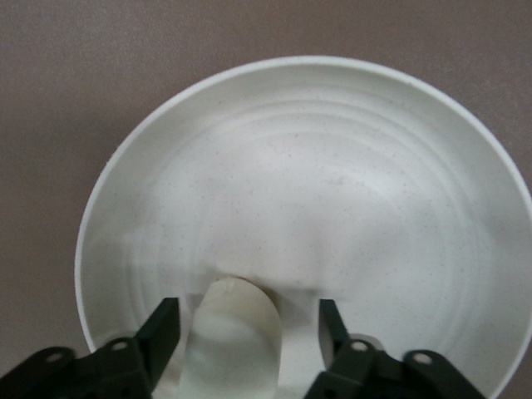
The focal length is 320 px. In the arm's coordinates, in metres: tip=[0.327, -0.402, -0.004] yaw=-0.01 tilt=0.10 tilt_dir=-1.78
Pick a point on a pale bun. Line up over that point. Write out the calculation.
Pale bun: at (233, 333)
Where the gripper would land: (248, 324)
Gap right in the image ≈ -0.002 m
Gap up in the image ≈ 0.019 m, after correcting for the viewing angle (in raw pixels, the point is below the landing spot)
Image right, in the arm's axes = (cos(yaw), sin(yaw)) = (cos(-0.01), sin(-0.01)) = (1.000, -0.010)
Image up, in the arm's axes = (-sin(yaw), cos(yaw)) = (0.010, 1.000)
Move = gap right · image right + gap up · image up = -0.002 · (1.000, -0.010) + 0.019 · (0.010, 1.000) = (-0.002, 0.019) m
Target = tip + move = (0.327, -0.402) + (-0.002, 0.019) = (0.325, -0.383) m
Length of the move = √((-0.002)² + 0.019²) = 0.019 m
Lined up already (within 0.02 m)? 0.019 < 0.02, so yes
